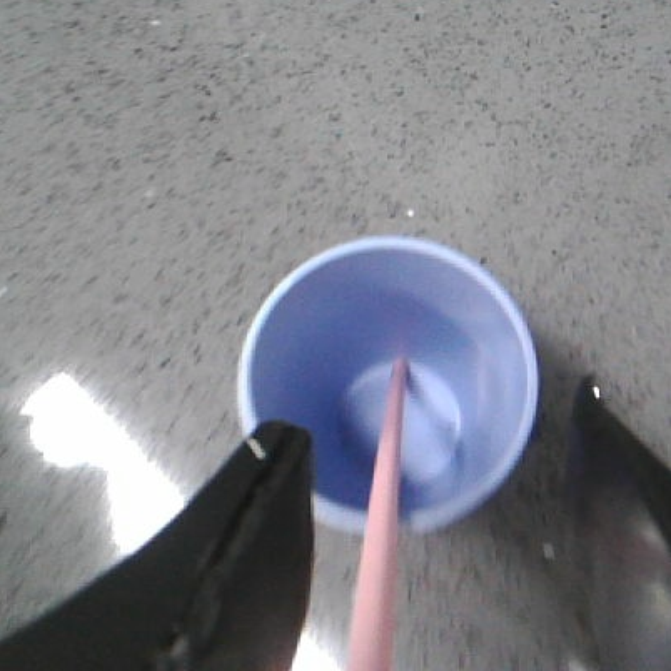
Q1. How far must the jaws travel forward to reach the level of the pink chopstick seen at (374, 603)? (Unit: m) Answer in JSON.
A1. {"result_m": 0.033}

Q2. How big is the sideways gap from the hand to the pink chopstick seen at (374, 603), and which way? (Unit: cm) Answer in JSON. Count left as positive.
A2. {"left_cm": 1.2}

